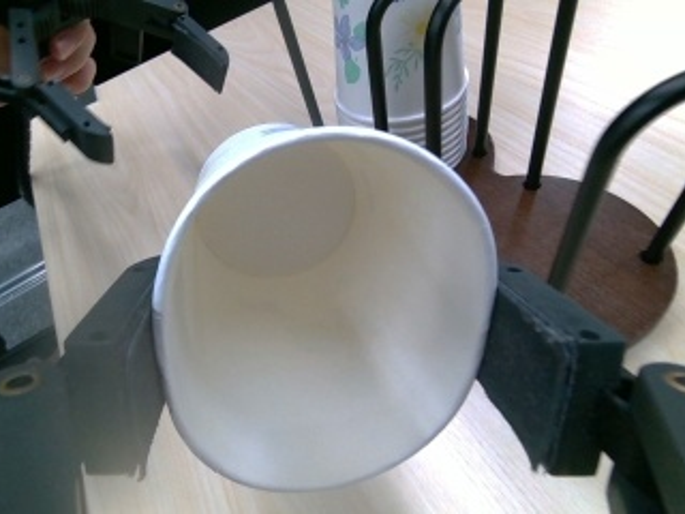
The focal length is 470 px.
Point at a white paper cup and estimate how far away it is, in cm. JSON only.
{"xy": [324, 288], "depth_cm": 14.7}
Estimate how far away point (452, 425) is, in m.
0.188
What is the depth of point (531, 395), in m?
0.076
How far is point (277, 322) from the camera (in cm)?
13.2
